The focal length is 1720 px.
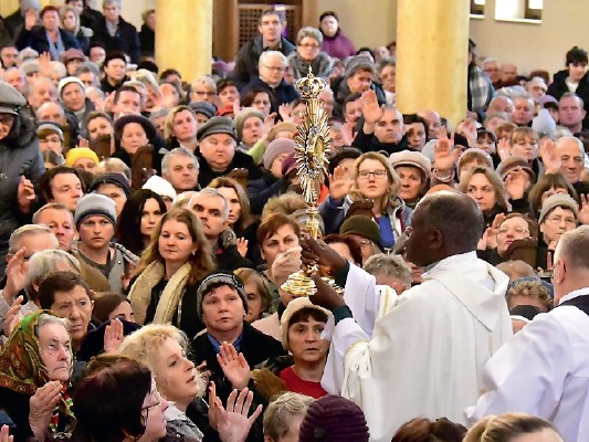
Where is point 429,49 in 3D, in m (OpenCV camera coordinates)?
(1.30, -1.66, 16.68)

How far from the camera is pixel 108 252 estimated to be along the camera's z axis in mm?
10283

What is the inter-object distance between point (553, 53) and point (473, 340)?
64.6ft

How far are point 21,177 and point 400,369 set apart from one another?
198 inches

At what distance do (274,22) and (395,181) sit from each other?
26.9ft

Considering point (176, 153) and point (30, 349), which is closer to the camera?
point (30, 349)

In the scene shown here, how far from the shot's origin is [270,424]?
22.2 ft

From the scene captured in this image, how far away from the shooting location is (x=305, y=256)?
22.6 feet

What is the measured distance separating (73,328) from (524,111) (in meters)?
10.6

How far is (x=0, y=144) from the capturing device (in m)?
11.1

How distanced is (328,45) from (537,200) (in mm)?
11205

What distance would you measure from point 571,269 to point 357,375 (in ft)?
3.04

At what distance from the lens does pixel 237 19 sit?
2679 cm

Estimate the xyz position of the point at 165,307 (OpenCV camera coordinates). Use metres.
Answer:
(-0.68, 0.46, 9.11)

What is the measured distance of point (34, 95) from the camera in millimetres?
15355

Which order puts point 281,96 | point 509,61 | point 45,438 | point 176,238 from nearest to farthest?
point 45,438 → point 176,238 → point 281,96 → point 509,61

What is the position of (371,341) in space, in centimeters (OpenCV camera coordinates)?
(30, 47, 676)

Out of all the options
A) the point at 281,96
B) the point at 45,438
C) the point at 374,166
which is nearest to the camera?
the point at 45,438

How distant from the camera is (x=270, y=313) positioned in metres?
9.46

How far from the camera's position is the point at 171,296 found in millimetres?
9176

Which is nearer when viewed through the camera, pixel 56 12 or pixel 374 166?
pixel 374 166

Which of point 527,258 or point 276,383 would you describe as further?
point 527,258

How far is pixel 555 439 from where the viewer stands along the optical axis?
16.5 feet
